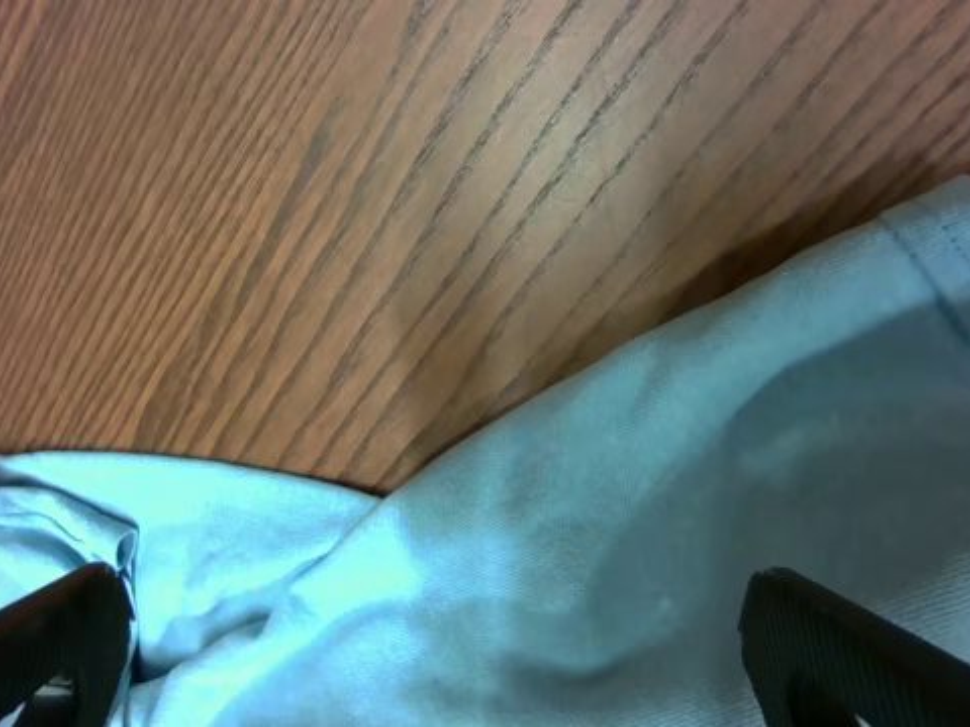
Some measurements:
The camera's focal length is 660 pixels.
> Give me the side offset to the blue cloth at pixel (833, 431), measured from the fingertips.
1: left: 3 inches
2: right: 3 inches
2: right: 3 inches
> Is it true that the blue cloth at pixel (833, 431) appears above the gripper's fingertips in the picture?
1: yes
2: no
1: yes
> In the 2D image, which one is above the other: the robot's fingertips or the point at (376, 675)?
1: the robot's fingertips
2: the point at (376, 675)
1: the robot's fingertips
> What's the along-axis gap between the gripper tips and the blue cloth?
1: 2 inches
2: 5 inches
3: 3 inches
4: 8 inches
1: 2 inches
